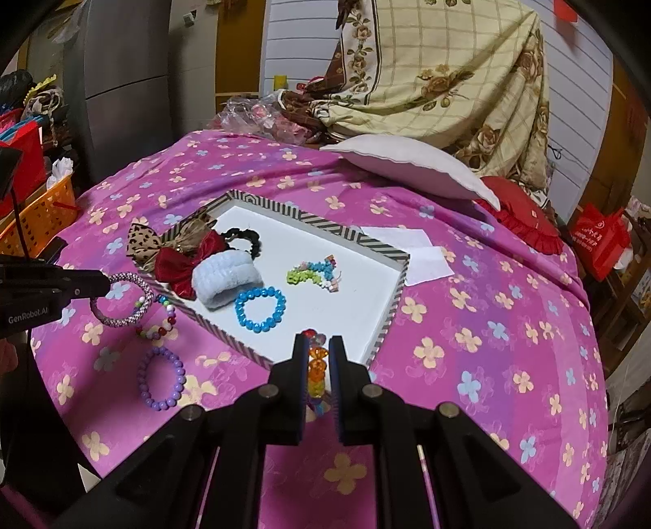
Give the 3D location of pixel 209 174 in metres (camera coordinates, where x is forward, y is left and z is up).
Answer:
(0.555, 0.267, 0.264)

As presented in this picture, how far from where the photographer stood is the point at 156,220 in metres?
0.405

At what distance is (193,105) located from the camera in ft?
4.164

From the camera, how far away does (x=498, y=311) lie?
32.9 centimetres

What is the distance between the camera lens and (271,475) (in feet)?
0.554

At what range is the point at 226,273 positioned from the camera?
27.0cm

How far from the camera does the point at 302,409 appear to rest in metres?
0.072

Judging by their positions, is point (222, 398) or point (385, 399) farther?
point (222, 398)

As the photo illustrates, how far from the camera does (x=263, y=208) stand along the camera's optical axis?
0.418 metres

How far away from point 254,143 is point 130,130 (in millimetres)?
904

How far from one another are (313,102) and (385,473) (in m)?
1.098

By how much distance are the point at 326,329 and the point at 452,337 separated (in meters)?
0.171

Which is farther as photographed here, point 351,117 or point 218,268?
point 351,117

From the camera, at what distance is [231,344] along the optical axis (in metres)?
0.244

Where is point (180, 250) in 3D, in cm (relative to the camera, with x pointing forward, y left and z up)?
(30.2, 18.2, 3.8)

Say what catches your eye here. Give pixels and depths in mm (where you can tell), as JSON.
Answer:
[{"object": "pink flowered bedspread", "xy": [488, 326], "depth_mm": 306}, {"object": "orange beaded bracelet", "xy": [316, 366]}]

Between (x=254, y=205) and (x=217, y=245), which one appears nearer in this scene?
(x=217, y=245)

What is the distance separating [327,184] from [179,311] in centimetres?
41.5
